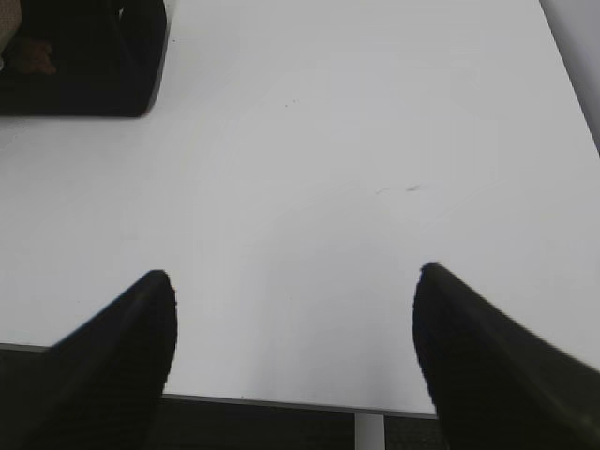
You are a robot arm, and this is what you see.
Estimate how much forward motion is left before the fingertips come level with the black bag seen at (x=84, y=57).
31.8 cm

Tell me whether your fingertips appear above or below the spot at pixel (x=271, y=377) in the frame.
above

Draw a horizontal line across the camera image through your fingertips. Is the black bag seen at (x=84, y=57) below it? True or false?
false

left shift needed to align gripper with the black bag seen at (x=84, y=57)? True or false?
true

